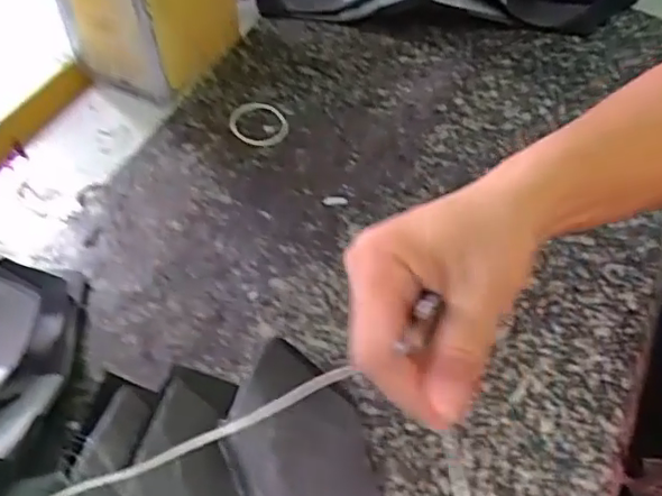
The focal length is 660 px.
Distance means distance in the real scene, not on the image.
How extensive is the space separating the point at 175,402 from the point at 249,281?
0.367 feet

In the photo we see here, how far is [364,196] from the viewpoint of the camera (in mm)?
465

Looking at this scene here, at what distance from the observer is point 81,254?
45.2 centimetres

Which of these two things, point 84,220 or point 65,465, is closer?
point 65,465

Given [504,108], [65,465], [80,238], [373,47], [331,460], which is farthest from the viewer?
[373,47]

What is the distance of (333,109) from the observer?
52.7 cm

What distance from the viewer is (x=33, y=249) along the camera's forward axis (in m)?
0.487

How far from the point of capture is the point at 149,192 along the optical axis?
484 millimetres

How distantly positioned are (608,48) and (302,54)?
0.834 ft

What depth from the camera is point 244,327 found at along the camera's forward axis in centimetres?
40.6

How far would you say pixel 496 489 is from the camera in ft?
1.087

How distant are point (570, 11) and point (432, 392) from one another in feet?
1.463

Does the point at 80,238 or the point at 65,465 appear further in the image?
the point at 80,238

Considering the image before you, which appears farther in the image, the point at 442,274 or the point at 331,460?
the point at 331,460

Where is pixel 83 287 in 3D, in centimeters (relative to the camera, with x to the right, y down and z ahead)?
(-16.0, 2.6, 42.7)

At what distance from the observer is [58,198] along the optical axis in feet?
1.706

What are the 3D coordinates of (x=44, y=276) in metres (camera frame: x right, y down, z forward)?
(-0.181, 0.018, 0.416)

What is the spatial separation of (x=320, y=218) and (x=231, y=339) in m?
0.107

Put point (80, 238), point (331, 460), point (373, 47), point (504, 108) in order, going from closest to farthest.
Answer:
point (331, 460)
point (80, 238)
point (504, 108)
point (373, 47)

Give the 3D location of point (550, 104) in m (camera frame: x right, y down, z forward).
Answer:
(0.169, -0.110, 0.506)

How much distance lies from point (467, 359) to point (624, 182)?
0.127 m

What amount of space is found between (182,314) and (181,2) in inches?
11.09

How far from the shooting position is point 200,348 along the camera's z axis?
0.398m
